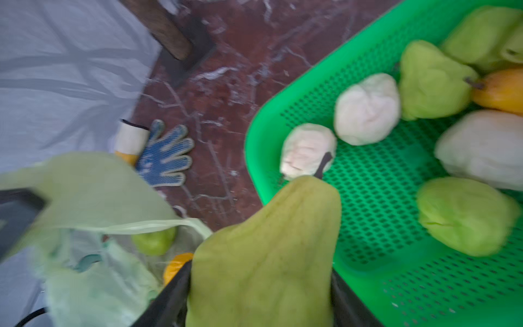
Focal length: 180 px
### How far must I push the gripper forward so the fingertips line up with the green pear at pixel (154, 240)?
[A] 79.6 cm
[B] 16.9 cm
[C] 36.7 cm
[B]

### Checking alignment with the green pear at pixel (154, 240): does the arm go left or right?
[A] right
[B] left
[B]

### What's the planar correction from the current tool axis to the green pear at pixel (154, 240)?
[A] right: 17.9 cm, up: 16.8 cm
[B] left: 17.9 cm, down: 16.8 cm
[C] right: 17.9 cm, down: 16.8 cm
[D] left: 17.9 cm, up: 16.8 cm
[B]

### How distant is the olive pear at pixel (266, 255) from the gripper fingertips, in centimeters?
2.2 cm.

